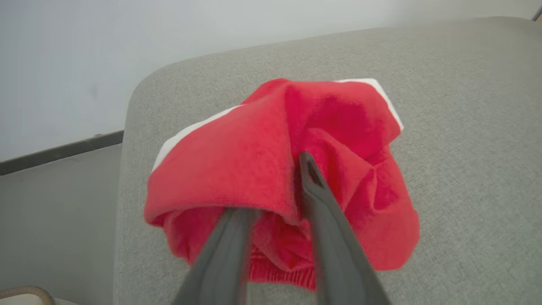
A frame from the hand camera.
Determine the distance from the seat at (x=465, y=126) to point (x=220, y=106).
about 270 millimeters
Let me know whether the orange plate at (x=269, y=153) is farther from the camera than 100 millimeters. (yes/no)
I'd need a view that shows the orange plate, and this one doesn't.
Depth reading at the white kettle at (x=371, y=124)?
I don't see a white kettle.
